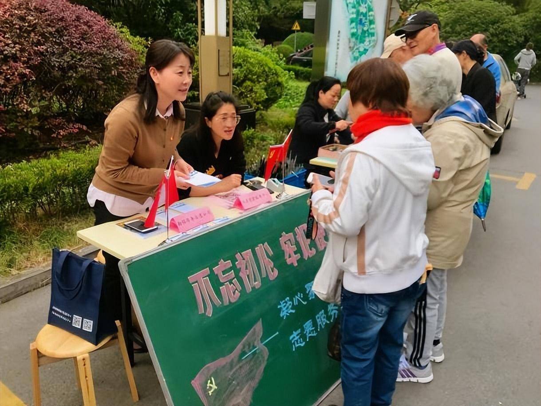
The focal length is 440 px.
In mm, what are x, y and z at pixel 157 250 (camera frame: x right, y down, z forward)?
(-410, 174, 1591)

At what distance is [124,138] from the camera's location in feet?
6.88

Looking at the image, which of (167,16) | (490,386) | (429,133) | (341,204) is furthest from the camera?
(167,16)

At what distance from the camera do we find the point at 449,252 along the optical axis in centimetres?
215

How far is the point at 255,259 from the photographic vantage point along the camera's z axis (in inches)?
75.9

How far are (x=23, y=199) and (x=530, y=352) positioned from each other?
381cm

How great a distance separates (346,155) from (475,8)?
22455mm

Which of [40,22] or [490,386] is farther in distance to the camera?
[40,22]

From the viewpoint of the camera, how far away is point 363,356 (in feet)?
5.97

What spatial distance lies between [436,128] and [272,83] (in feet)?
19.8

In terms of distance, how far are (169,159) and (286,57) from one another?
57.2 ft

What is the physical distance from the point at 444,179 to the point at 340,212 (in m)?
0.70

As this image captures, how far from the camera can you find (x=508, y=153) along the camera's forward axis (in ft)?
25.5

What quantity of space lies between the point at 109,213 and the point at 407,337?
179 cm

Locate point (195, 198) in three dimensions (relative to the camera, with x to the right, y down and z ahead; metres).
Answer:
(-0.44, -0.03, 2.58)

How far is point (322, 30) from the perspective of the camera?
17.0ft

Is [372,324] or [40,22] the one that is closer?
[372,324]

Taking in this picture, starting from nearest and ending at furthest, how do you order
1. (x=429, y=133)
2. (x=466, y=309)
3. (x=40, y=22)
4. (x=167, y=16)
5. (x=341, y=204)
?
(x=341, y=204)
(x=429, y=133)
(x=466, y=309)
(x=40, y=22)
(x=167, y=16)

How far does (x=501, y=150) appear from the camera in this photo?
25.9 feet

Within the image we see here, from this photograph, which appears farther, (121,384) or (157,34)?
(157,34)

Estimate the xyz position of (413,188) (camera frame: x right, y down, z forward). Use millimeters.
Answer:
(520, -52, 1585)

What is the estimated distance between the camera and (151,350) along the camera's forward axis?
1.50 meters

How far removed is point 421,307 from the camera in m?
2.32
